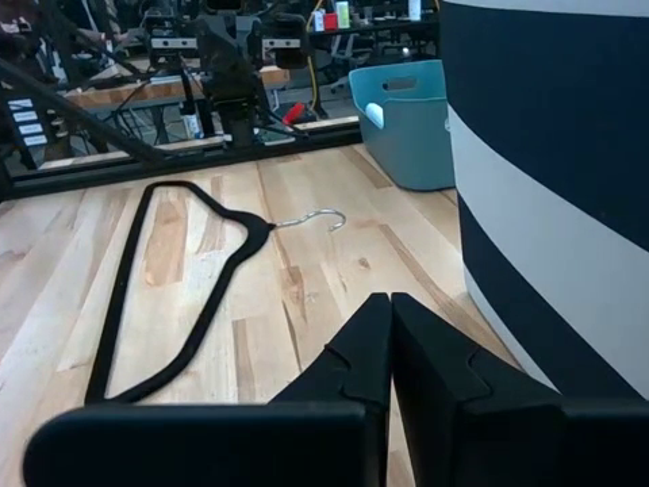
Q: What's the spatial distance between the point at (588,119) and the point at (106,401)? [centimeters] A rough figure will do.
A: I get 33 centimeters.
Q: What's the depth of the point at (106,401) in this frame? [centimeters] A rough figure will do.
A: Around 31 centimeters.
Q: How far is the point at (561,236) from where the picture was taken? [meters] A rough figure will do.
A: It's roughly 0.18 meters from the lens.
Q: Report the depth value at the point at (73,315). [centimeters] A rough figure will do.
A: Maybe 41 centimeters.
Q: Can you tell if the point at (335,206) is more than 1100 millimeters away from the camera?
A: No.
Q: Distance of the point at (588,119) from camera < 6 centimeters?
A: No.
